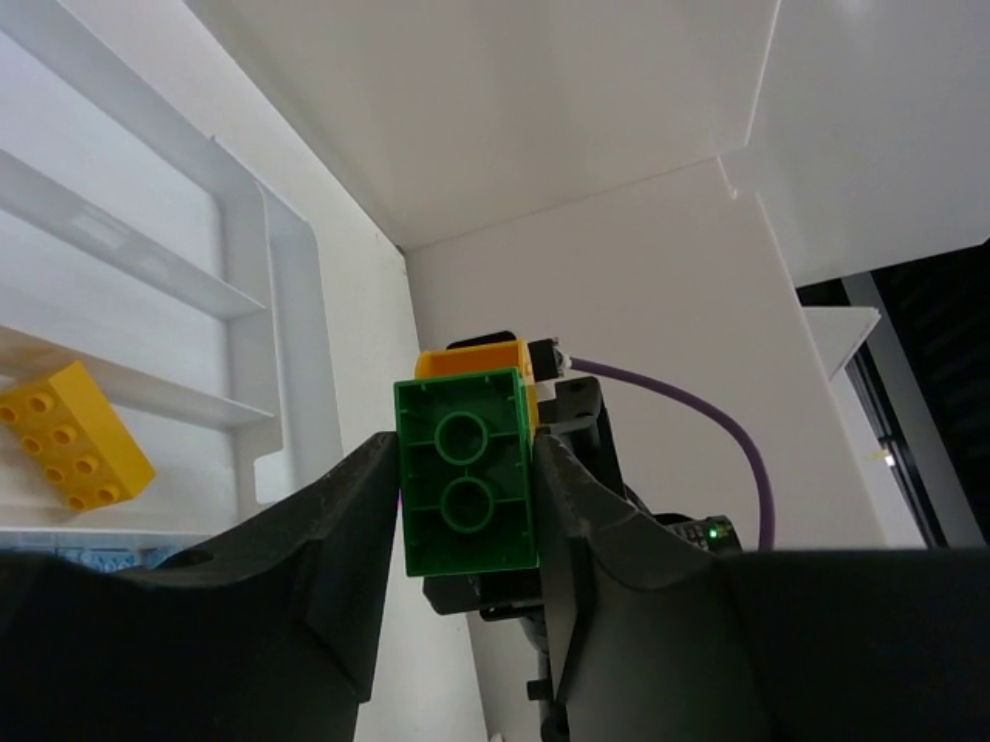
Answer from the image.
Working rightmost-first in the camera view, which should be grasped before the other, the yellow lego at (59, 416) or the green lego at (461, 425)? the green lego
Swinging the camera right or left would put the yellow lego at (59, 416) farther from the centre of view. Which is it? right
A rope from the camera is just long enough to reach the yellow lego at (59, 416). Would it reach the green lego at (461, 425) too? yes
